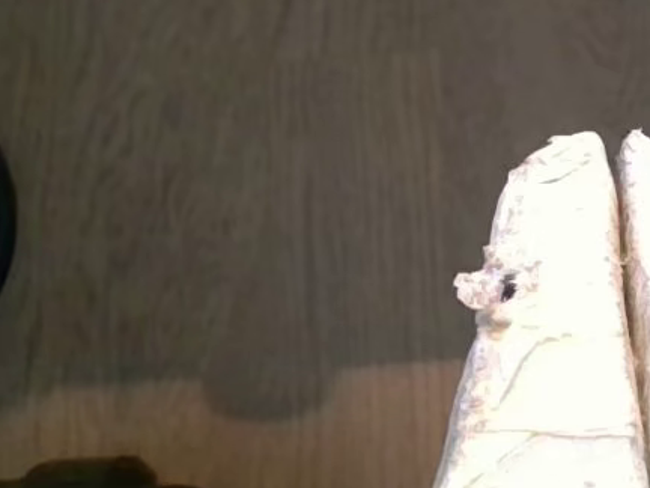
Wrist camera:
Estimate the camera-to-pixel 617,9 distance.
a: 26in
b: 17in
a
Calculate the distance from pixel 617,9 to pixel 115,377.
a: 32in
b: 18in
b
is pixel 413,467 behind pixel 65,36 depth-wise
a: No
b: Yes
a
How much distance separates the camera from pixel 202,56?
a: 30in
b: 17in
a
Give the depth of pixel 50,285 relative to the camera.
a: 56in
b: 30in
b
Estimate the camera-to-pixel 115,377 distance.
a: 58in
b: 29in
b
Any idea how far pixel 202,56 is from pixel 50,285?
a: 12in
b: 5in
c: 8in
c
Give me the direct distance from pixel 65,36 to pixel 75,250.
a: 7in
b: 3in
a
